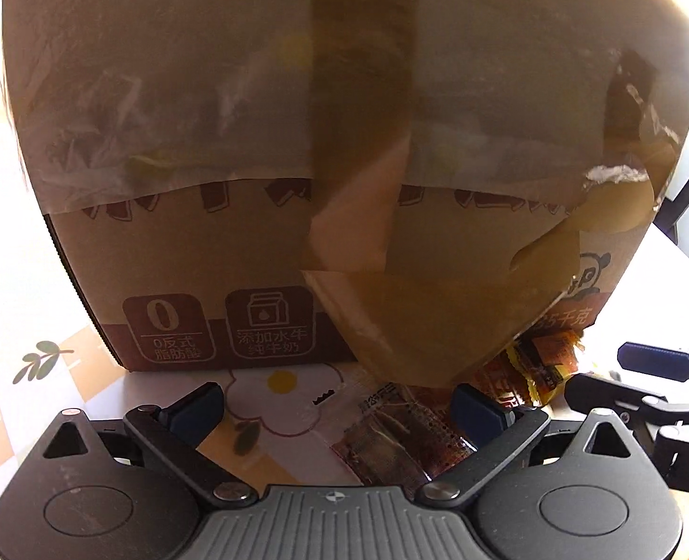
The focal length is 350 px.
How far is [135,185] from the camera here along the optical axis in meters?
0.094

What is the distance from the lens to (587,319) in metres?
0.189

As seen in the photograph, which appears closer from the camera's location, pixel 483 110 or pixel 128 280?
pixel 483 110

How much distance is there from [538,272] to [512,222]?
0.067ft

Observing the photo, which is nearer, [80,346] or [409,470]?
[409,470]

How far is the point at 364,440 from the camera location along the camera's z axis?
14.0 cm

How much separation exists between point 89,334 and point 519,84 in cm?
24.1

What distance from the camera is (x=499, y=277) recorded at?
0.122m

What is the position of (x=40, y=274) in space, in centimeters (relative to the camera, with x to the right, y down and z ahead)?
(-24.4, -1.0, 20.8)

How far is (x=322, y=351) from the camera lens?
6.36 inches

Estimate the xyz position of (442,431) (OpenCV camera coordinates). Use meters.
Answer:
(0.043, 0.065, 0.140)

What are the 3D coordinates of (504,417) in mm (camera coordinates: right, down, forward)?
(48, 40, 93)

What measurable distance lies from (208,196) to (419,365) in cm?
8.0

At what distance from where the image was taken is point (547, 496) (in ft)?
0.168

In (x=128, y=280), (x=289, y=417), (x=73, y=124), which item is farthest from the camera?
(x=289, y=417)

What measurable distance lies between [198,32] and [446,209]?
93mm

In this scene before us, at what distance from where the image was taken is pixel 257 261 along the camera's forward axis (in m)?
0.122

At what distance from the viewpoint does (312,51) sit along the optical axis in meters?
0.079

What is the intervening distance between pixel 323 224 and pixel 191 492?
0.081 m

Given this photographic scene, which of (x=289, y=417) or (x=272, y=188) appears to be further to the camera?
(x=289, y=417)

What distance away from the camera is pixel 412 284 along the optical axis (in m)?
0.095

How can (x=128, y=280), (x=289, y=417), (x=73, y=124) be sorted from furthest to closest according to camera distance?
1. (x=289, y=417)
2. (x=128, y=280)
3. (x=73, y=124)

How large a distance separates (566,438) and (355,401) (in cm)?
9.9
